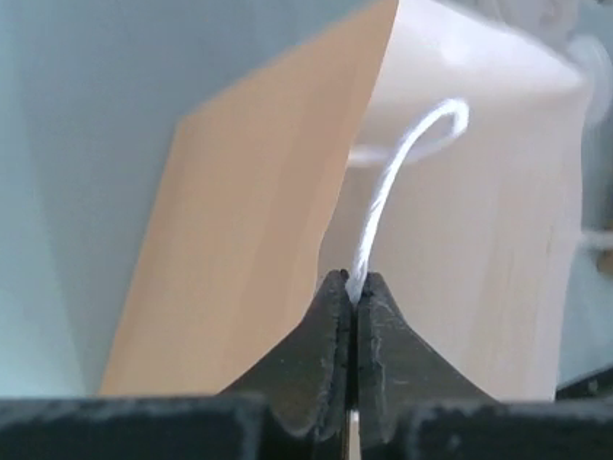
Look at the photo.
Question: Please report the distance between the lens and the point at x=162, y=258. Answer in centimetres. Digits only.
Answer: 39.1

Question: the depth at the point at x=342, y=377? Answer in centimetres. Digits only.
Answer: 9.1

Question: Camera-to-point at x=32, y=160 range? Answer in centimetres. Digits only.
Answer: 41.3

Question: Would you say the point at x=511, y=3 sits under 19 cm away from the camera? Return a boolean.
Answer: False

